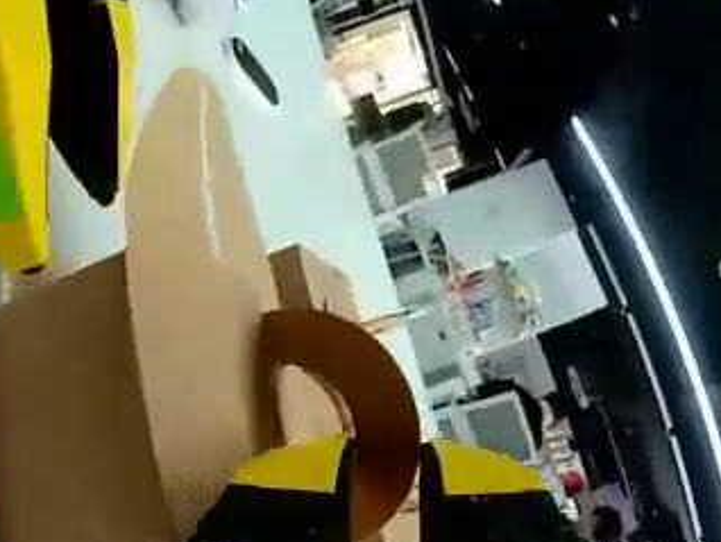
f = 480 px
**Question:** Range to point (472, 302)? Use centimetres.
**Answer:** 382.3

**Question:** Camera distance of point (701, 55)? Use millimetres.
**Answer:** 1912

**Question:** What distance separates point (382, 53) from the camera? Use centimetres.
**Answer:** 469.3

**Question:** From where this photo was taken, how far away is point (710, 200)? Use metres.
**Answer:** 2.341

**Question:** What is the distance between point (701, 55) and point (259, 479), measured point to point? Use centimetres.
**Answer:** 285.9

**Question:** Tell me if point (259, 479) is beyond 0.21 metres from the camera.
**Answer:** No.

